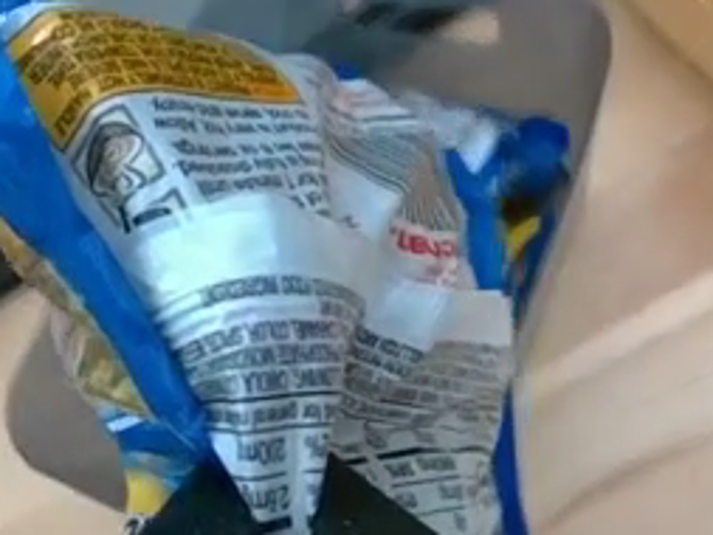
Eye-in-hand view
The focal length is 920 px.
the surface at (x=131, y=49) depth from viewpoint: 4 in
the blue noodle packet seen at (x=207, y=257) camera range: 4 in
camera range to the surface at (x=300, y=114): 4 in
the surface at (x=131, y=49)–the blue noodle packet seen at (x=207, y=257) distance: 1 in
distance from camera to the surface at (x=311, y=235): 4 in
